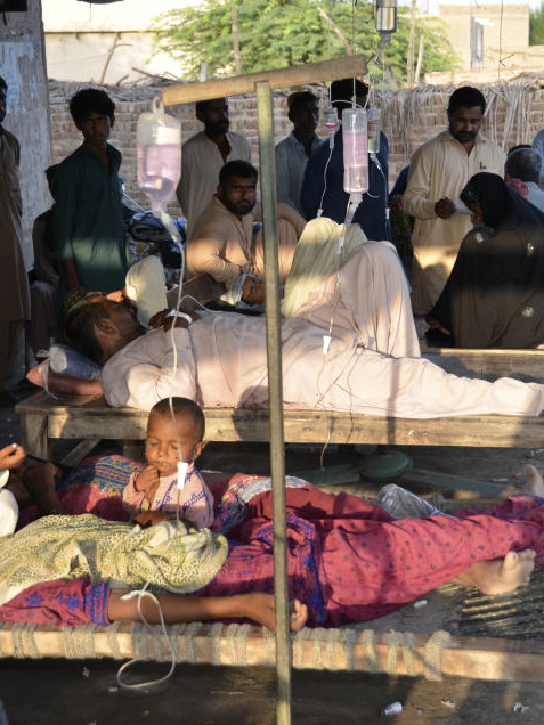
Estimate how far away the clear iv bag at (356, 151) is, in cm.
391.2
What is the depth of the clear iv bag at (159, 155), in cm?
247.7
